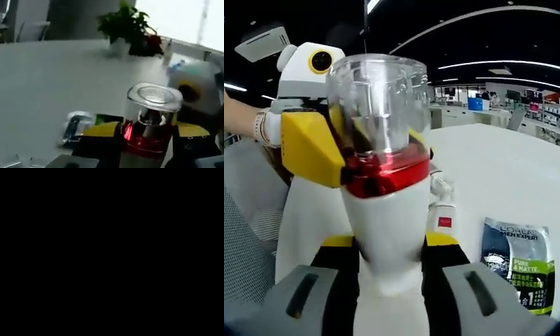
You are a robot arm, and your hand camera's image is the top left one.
**Question:** From this vantage point, how far off is the potted plant at (126, 29)?
**Answer:** ~34 inches

**Question:** What's nearer the camera in this picture, the small packet at (77, 125) or pixel (136, 141)?
**Answer:** pixel (136, 141)

**Question:** I'm checking: pixel (81, 14) further than 44 inches from the camera? Write 1 for yes and 0 for no.
**Answer:** 1

**Question:** Calculate the distance from the small packet at (77, 125) to the potted plant at (126, 29).
**Answer:** ~29 inches

**Question:** Tell me the distance between the camera and pixel (151, 93).
**Answer:** ~4 inches

